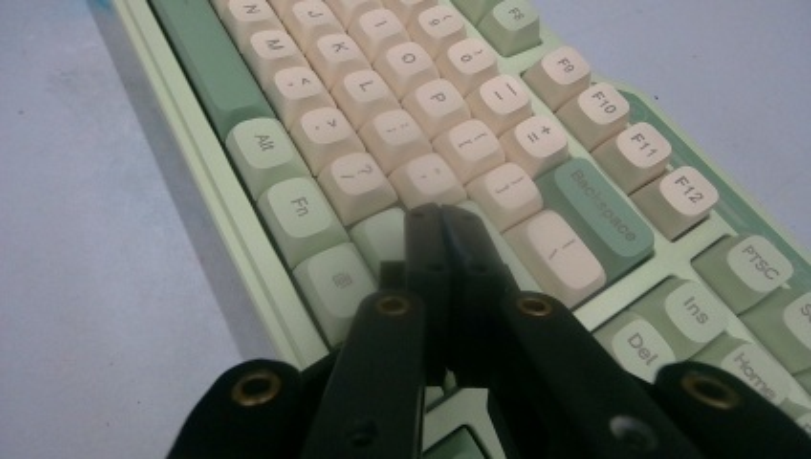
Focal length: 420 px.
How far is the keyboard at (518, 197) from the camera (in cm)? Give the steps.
Actual size ~ 18.5 cm
Edge pixels: (184, 155), (778, 231)
Size in pixels = sqrt((778 - 184)**2 + (231 - 155)**2) = 599 px
Depth = focal length * actual size / size in pixels = 420 * 18.5 / 599 = 13.0 cm
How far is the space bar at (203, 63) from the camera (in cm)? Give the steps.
Actual size ~ 1.8 cm
Edge pixels: (185, 73), (235, 48)
Size in pixels = sqrt((235 - 185)**2 + (73 - 48)**2) = 56 px
Depth = focal length * actual size / size in pixels = 420 * 1.8 / 56 = 13.5 cm
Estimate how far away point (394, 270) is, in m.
0.086
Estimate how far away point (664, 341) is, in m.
0.107
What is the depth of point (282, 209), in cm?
10.9
